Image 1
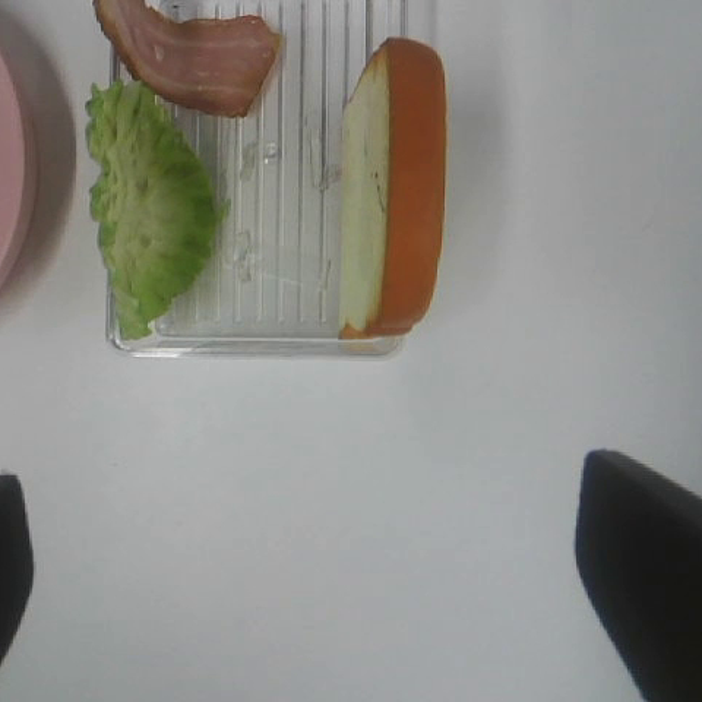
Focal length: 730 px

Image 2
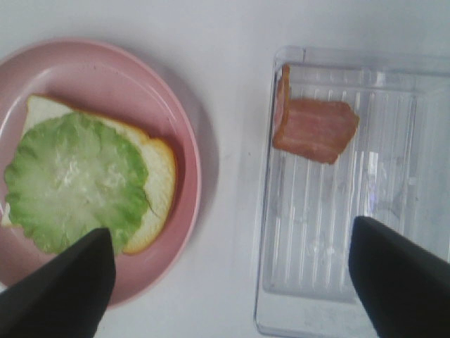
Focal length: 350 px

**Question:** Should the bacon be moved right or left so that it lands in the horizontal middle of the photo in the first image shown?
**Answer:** Right.

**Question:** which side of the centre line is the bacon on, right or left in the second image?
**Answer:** Right.

